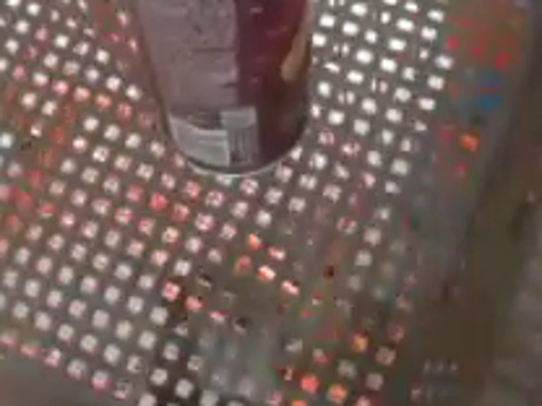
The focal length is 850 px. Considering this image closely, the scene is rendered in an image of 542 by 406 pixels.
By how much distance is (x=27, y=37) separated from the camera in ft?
1.26

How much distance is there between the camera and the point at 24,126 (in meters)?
0.38

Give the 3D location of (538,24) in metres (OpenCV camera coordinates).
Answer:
(0.113, -0.077, 0.386)

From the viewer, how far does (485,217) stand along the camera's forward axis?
0.35 meters

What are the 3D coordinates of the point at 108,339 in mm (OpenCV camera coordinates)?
(-69, 57, 352)

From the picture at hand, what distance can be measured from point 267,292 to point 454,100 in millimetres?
116

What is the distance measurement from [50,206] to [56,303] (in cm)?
4.3

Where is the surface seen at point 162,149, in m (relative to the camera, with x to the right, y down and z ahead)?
(-0.049, -0.024, 0.376)

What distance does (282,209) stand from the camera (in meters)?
0.37

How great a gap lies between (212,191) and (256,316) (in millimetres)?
57

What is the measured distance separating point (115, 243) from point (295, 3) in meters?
0.15

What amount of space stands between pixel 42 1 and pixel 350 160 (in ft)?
0.52

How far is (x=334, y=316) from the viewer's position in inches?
13.92

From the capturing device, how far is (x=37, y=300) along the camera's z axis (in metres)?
0.36

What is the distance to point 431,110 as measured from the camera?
14.97 inches

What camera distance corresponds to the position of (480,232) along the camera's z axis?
34.8 centimetres

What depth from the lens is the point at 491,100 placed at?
37.9 centimetres

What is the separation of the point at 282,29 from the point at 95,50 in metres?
0.14
